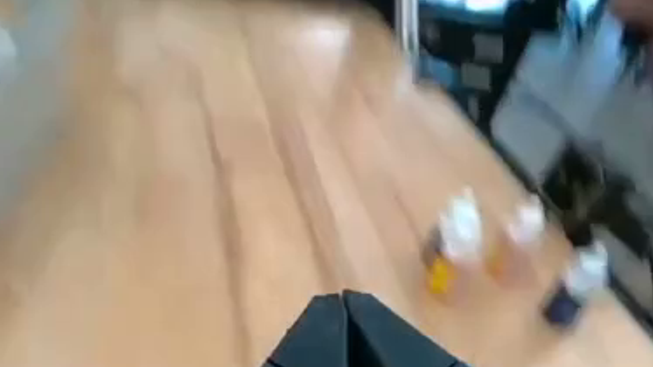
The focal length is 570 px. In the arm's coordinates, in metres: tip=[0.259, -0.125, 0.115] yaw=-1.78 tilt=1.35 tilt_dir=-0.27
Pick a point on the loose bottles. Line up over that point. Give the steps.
Loose bottles: at (522, 243)
Spot straight below the gripper: below the image
Error right in the image ≈ 0.148 m
Error up in the image ≈ 0.174 m
Image right, in the arm's axes = (cos(yaw), sin(yaw)) = (cos(-1.78), sin(-1.78)) = (-0.208, -0.978)
Image up, in the arm's axes = (-sin(yaw), cos(yaw)) = (0.978, -0.208)
Move = error right × image right + error up × image up = 0.148 × (-0.208, -0.978) + 0.174 × (0.978, -0.208) = (0.139, -0.181) m
Goal = tip + move = (0.259, -0.125) + (0.139, -0.181) = (0.398, -0.306) m
Distance to move = √(0.139² + (-0.181)²) = 0.228 m
Lined up already (within 0.02 m)? 0.228 ≥ 0.02, so no
